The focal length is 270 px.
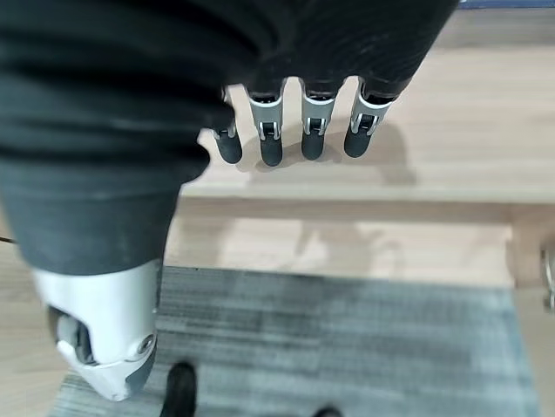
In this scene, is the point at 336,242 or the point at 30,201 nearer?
the point at 30,201

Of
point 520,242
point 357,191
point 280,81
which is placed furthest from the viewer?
point 520,242

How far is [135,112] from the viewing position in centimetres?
6.2

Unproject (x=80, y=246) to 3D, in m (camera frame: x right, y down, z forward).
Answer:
(-0.061, 0.012, 0.083)

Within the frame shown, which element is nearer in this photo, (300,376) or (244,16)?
(244,16)

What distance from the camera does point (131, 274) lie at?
0.318ft

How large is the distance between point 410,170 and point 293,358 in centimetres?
52.3

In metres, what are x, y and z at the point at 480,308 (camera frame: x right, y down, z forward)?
(0.407, 0.201, 0.565)

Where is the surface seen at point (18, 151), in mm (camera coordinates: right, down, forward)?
(-57, -13, 58)

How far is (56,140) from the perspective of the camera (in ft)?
0.19

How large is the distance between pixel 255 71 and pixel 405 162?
133 millimetres

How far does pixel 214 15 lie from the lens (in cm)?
5.8

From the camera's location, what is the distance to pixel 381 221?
22.01 inches

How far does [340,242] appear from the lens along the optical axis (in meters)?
0.56

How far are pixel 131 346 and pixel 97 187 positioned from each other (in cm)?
8.3

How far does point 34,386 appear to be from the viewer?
1.718 ft

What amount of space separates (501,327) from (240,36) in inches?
28.18

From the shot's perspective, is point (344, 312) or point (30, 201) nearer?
point (30, 201)

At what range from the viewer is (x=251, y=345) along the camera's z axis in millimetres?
587

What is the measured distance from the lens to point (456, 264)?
52.9 centimetres

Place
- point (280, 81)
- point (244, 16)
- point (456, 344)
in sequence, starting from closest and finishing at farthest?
point (244, 16)
point (280, 81)
point (456, 344)

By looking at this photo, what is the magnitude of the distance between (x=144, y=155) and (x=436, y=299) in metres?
0.66
